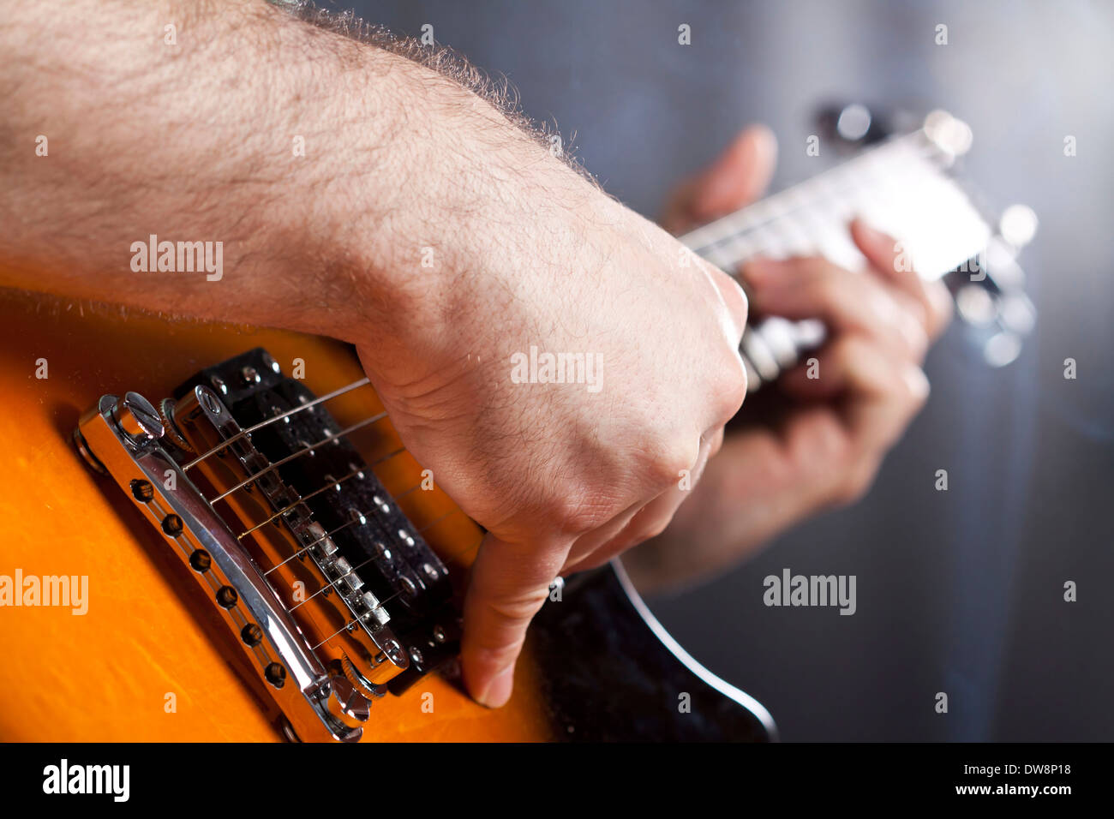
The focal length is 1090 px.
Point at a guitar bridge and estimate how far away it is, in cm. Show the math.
Pixel: (285, 536)
Edges: (132, 392), (405, 686)
Size in the image = √((405 - 132)² + (686 - 392)²) = 401 px
Physical size ≈ 9.6 cm
Distance from the camera = focal length · physical size / size in the image = 1090 · 9.6 / 401 = 26.1 cm
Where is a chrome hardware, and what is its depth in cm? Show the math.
Pixel: (221, 570)
Edges: (100, 399), (348, 740)
Size in the image = √((348 - 100)² + (740 - 399)²) = 422 px
Physical size ≈ 9.4 cm
Distance from the camera = focal length · physical size / size in the image = 1090 · 9.4 / 422 = 24.3 cm
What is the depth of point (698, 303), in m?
0.25
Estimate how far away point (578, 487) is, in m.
0.24
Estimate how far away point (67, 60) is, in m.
0.19
